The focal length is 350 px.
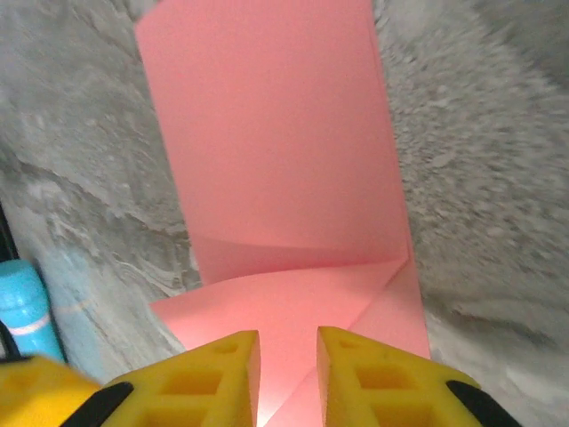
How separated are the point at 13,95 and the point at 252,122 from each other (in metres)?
0.25

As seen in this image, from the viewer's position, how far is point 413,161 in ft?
0.29

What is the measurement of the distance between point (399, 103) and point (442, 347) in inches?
2.67

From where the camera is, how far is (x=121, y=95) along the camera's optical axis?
0.17m

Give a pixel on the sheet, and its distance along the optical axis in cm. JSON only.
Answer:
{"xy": [276, 133], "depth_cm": 11.3}

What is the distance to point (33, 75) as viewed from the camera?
22.7 centimetres

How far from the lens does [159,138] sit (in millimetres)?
155

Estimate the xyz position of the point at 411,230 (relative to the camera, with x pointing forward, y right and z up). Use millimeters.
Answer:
(93, 34, -5)

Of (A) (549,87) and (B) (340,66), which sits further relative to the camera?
(B) (340,66)

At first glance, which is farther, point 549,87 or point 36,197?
point 36,197

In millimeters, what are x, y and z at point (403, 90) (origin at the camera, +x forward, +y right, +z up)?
(84, 29, 30)

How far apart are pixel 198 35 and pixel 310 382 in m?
0.14

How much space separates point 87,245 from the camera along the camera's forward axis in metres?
0.25

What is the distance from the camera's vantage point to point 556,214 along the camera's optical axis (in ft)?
0.23

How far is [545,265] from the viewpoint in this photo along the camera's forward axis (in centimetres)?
7.6

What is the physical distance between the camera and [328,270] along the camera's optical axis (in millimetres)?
115

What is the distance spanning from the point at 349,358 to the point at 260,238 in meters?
0.07

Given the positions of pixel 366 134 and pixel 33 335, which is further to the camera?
pixel 33 335
